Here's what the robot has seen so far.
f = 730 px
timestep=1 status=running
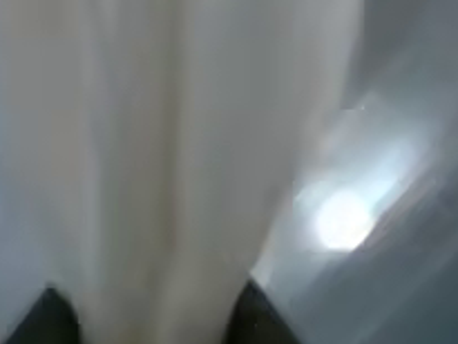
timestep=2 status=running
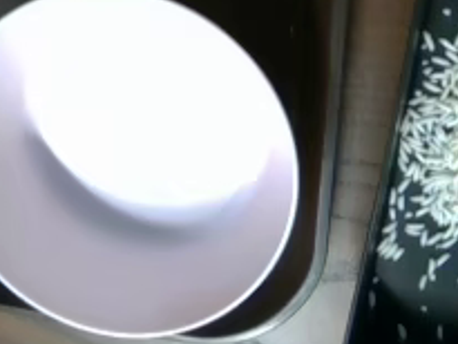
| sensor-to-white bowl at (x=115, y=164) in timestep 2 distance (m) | 0.277 |
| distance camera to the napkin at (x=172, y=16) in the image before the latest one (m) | 0.168 |
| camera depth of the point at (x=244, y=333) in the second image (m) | 0.287 |
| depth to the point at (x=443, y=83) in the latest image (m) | 0.254 |
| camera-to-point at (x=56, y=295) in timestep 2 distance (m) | 0.255 |
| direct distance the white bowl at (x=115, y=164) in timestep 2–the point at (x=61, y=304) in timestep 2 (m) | 0.056 |
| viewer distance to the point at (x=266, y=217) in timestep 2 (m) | 0.248 |
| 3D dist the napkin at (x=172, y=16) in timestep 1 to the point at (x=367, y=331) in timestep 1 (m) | 0.096 |
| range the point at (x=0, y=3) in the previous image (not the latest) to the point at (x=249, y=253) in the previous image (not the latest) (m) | 0.089 |
